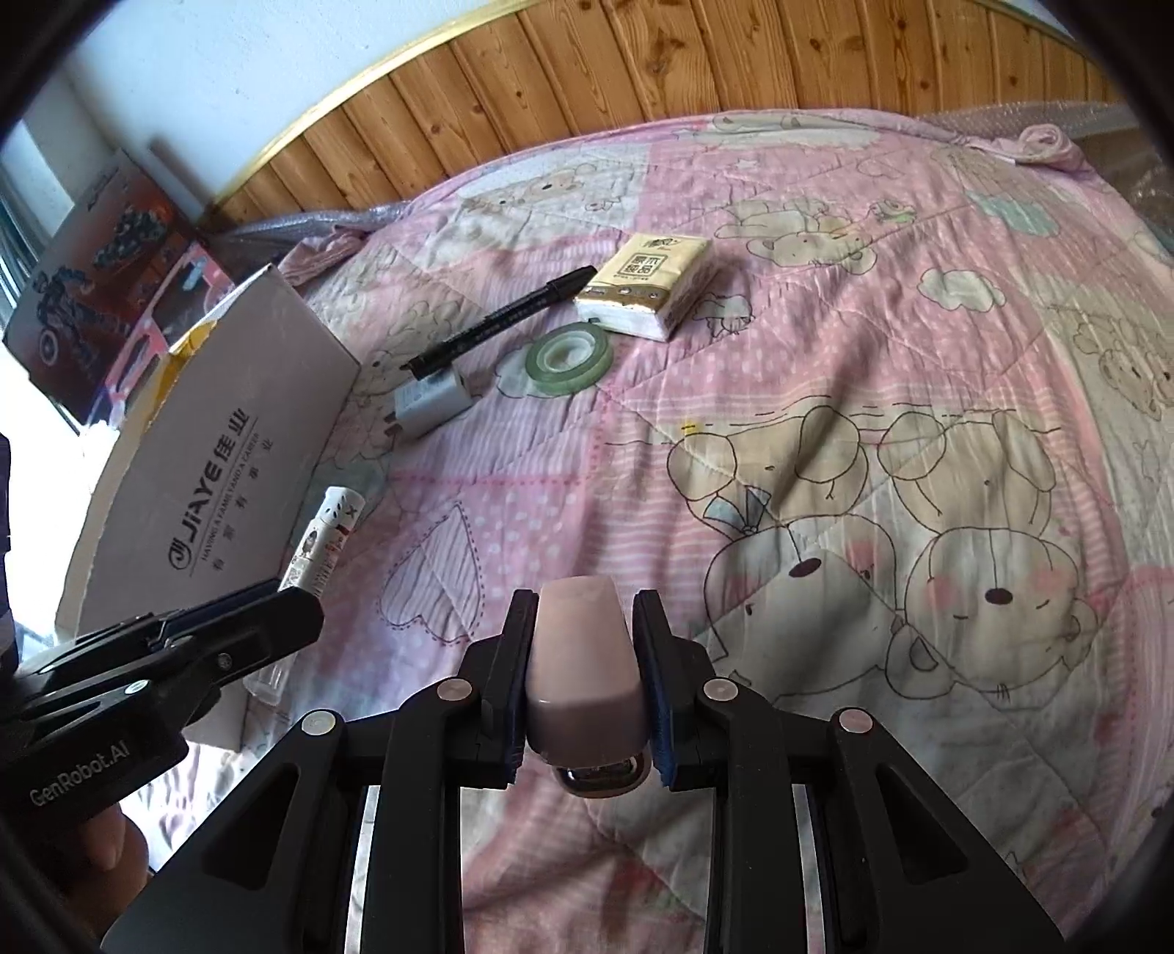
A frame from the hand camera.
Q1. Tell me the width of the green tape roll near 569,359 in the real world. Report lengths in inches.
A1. 1.8 inches

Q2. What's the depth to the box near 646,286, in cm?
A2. 21.9 centimetres

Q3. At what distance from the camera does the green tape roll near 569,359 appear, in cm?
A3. 24.0 centimetres

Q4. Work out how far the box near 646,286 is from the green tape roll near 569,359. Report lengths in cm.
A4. 5.8 centimetres

